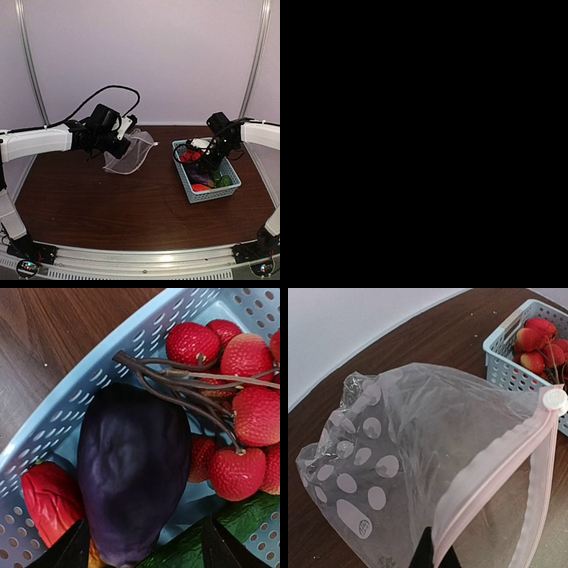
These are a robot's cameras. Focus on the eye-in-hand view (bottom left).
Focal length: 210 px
> What planar nudge makes the fingers point straight at the green cucumber at (238, 525)?
[1] right by 7 centimeters and up by 4 centimeters
[2] left by 7 centimeters and down by 4 centimeters
[3] right by 7 centimeters and down by 4 centimeters
[4] left by 7 centimeters and up by 4 centimeters
3
> How far must the fingertips go to be at the purple eggplant at (130, 475)?
[1] 5 centimeters
[2] 3 centimeters
2
> Checking: how far is the green cucumber at (238, 525) from my camera right now?
[1] 14 centimeters
[2] 7 centimeters
1
